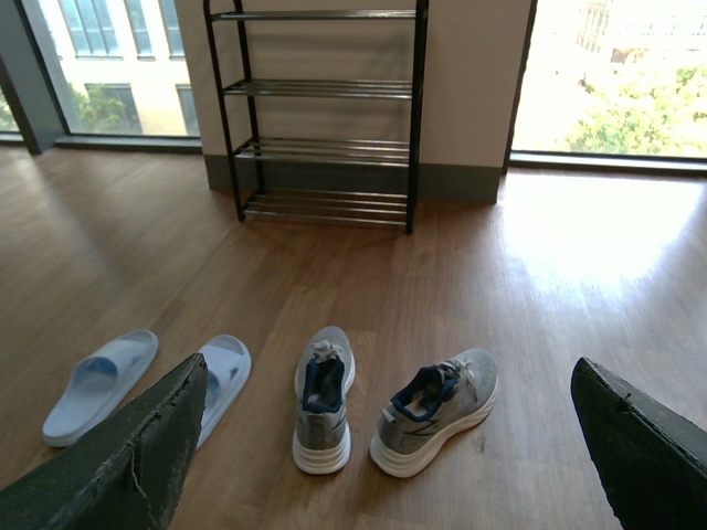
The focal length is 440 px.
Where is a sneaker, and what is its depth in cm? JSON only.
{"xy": [450, 396], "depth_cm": 61.2}
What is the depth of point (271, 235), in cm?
121.4
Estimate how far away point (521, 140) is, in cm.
168.7
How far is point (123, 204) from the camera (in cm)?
139.1
